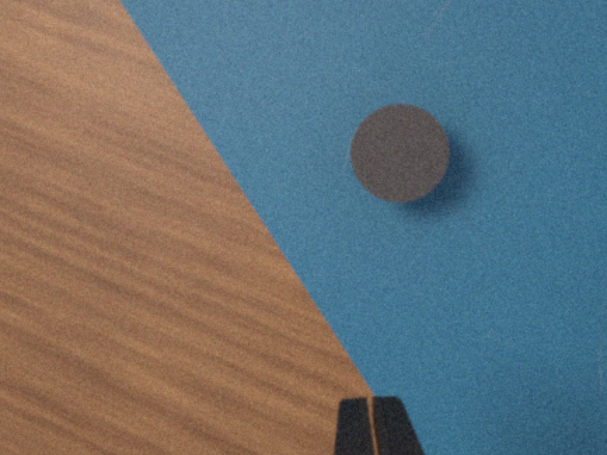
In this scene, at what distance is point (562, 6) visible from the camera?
17.5cm

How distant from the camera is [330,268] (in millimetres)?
195

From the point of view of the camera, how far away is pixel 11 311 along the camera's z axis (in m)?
0.219

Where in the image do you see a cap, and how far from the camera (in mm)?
(400,153), 169 mm

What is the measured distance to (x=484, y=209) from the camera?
7.25 inches

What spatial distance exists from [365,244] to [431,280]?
0.022 m

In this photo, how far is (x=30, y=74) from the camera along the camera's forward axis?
209mm

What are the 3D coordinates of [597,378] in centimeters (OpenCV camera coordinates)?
(8.5, 4.4, 18.3)

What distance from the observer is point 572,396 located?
0.605 feet

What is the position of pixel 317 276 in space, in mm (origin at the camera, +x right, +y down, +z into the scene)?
(4, 15, 196)

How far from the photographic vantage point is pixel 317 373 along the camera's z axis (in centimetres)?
20.0

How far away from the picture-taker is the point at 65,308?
0.215 meters
